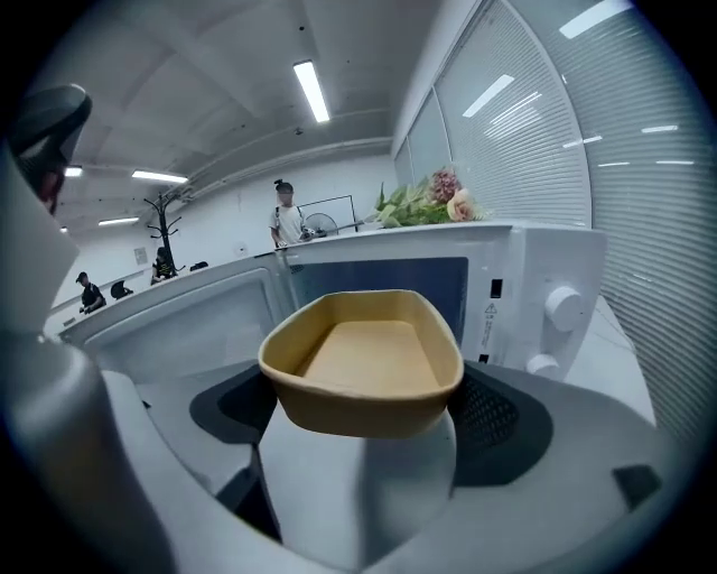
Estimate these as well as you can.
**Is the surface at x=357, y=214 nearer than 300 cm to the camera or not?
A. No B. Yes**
A.

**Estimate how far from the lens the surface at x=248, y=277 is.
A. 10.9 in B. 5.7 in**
A.

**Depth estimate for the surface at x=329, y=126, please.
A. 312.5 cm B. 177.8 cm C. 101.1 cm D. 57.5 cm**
A.

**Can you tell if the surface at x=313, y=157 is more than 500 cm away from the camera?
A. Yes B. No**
B.

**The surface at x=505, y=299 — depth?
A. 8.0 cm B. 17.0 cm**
B.

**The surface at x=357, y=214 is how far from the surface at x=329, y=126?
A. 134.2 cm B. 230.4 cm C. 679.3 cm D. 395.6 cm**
B.

